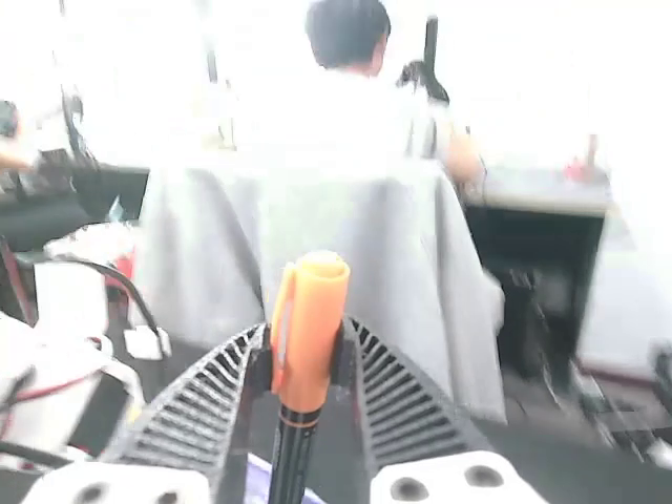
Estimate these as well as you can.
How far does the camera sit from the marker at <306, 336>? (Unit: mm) 124 mm
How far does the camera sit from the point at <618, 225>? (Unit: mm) 1450 mm
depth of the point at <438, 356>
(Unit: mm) 665 mm
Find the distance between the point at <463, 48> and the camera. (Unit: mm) 1635 mm
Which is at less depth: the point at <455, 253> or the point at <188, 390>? The point at <188, 390>
